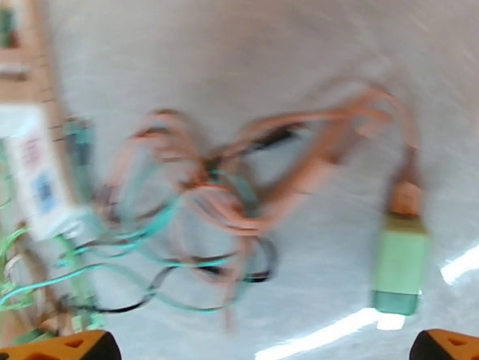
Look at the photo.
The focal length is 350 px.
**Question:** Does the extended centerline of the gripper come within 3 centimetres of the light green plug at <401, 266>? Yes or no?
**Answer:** no

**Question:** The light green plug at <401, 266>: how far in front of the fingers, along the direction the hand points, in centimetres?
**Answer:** 6.0 centimetres

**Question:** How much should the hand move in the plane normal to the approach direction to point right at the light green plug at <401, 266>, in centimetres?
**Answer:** right: 6.6 centimetres, down: 2.7 centimetres

